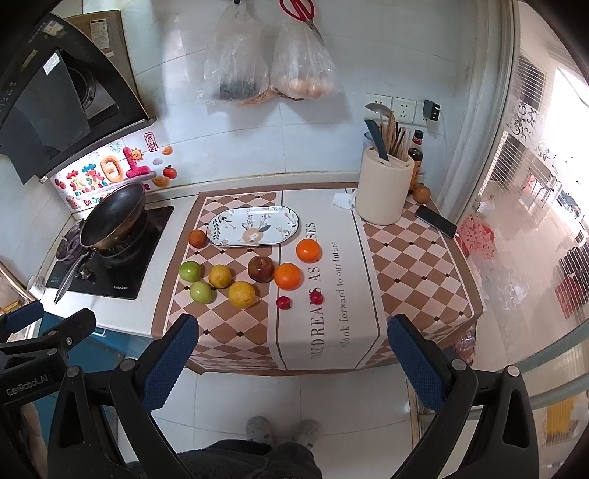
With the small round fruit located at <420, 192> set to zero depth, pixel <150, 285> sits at -12.0 centimeters.
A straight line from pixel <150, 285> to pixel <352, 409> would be 108.7 centimeters long.
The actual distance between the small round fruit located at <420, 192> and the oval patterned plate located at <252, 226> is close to 58.4 centimeters.
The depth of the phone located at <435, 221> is 64.7 centimeters.
